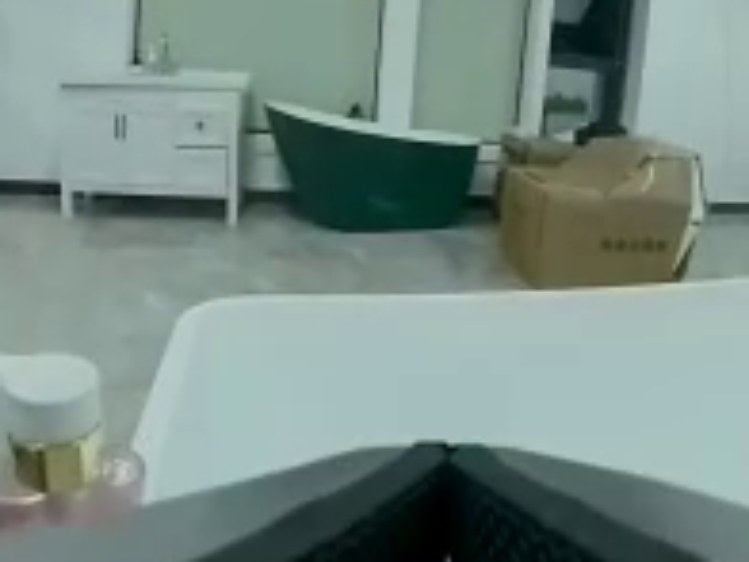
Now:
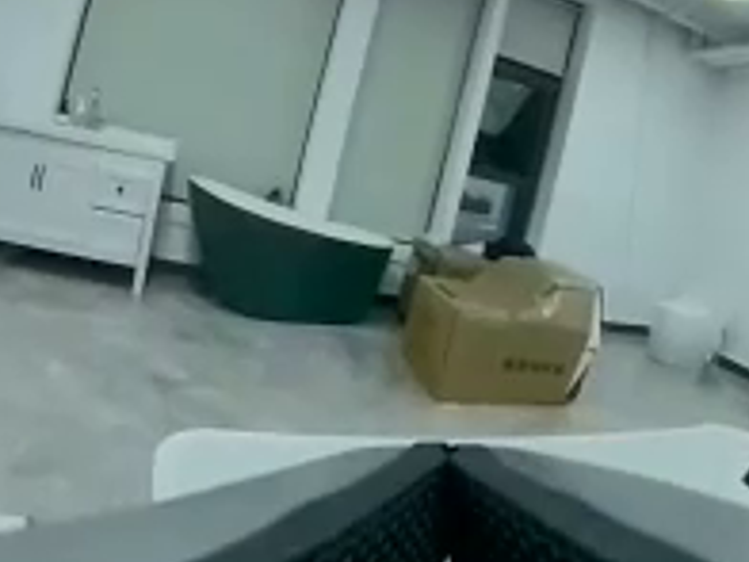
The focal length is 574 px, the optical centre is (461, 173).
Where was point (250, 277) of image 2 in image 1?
[339, 192]
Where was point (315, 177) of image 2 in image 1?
[393, 87]
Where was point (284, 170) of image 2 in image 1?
[361, 84]
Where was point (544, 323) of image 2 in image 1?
[640, 197]
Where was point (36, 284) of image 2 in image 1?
[134, 229]
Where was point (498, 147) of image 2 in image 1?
[580, 33]
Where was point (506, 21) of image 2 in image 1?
out of view
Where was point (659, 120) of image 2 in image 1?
out of view
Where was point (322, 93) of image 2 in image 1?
[386, 1]
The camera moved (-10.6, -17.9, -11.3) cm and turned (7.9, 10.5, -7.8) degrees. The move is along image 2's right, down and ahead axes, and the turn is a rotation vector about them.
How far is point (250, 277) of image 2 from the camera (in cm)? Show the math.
Match in image 1: (339, 192)
Lens distortion: too large to triangulate
Estimated depth ≈ 295.1 cm
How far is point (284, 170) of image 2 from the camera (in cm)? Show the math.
Match in image 1: (361, 84)
Lens distortion: small
With the camera's turn undone = (361, 84) rotated by (-7.9, -10.5, 7.8) degrees = (258, 141)
Disparity in y = 141 - 170 = -29 px
Pixels from centre = 141 - 173 = -32 px
Depth = (focal length · move down - pixels from centre · move ahead) / disparity = (574 · (-17.9) - (-32) · (-11.3)) / (-29) = (-10274.6 - 361.6) / (-29) = -10636.2 / (-29) = 366.8 cm
